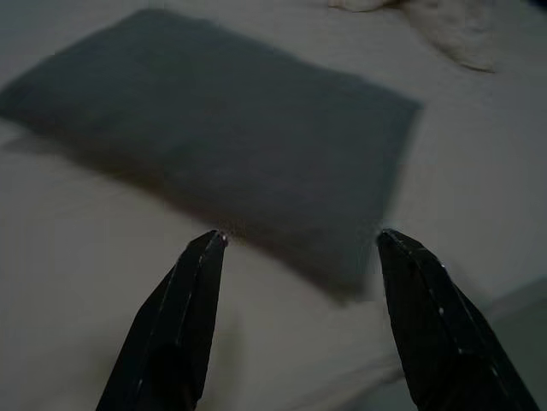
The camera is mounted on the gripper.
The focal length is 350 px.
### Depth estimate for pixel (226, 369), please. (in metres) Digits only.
0.303

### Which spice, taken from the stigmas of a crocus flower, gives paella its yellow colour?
Saffron

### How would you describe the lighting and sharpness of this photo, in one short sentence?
The photo is dim and rather blurry.

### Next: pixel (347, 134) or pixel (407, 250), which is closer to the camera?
pixel (407, 250)

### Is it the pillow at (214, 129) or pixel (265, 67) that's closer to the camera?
pillow at (214, 129)

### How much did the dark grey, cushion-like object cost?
Can't tell from the photo

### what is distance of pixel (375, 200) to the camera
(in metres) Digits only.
0.314

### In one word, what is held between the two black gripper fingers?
Nothing

